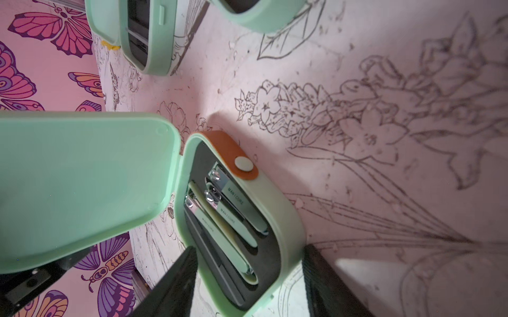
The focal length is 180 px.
> What's the horizontal offset of the case at <96, 169> from the tool tip in this view?
4.1 inches to the left
> With a tolerance of 0.35 inches, is the gripper pointed at the small clipper at <231, 193>? True or false?
false
> How far is the small clipper at <231, 193> in front of your fingers, counting only the direction they point?
~1.0 inches
> Along the approach vector, what's the offset from the TCP to the case at <96, 169>?
~1.5 inches
> In the eye-in-hand camera, how far vertically is the case at <96, 169> from the gripper's approach line?
1.0 inches up
